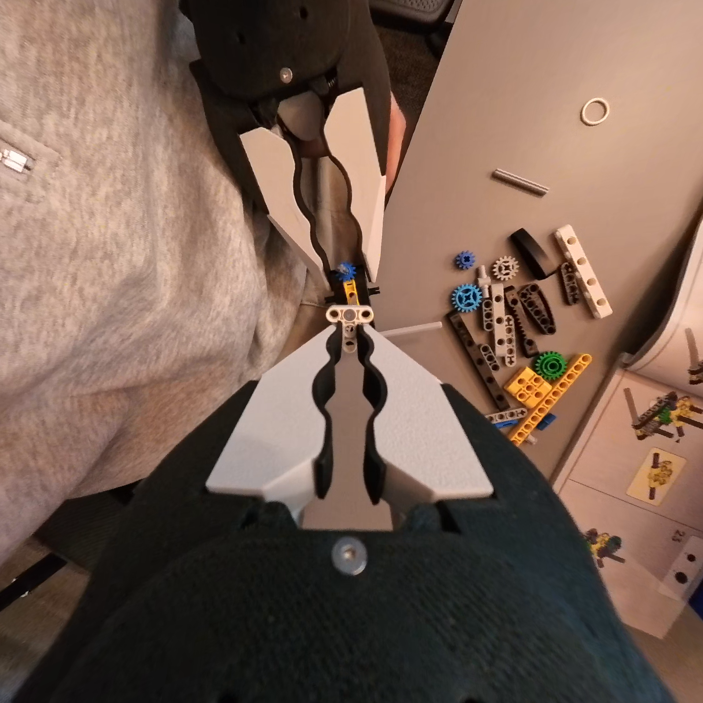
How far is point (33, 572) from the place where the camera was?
44.6 centimetres

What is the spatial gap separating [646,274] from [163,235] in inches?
12.85

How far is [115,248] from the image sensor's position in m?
0.145

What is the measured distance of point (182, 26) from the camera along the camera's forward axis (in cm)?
16.7

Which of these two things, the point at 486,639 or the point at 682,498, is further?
the point at 682,498

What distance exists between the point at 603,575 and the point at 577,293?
0.736ft

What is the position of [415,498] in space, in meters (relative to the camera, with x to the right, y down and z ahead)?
(0.015, 0.033, 0.067)

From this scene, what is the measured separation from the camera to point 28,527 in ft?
0.524

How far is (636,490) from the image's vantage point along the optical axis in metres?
0.224

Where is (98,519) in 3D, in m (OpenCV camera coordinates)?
(-0.264, 0.176, 0.308)

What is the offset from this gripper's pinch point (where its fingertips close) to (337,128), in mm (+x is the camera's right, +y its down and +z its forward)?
(-7, -102, 2)

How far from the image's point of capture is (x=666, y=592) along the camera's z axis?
0.230 meters

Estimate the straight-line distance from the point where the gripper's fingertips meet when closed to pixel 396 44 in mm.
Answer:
237

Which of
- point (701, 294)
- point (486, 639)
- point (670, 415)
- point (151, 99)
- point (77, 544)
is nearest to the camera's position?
point (486, 639)

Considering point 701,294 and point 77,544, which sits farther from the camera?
point 77,544

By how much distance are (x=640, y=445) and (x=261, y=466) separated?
0.283 meters

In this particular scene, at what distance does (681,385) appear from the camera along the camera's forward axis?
20.2 centimetres

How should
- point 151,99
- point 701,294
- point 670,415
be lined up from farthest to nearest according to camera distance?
point 670,415
point 701,294
point 151,99

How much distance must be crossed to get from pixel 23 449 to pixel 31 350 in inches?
2.69

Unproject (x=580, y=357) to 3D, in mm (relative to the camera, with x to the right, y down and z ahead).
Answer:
(167, 5, 215)

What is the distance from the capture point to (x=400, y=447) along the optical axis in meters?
0.073

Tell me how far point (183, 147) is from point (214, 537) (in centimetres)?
20.6

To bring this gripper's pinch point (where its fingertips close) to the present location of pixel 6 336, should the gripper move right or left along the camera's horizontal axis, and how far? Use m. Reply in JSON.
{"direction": "left", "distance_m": 0.149}

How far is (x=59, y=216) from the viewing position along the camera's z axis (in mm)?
129

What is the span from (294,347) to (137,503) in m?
0.199

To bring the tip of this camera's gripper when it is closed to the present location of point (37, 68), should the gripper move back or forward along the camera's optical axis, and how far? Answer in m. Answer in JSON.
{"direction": "back", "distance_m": 0.038}

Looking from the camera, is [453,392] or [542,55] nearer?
[453,392]
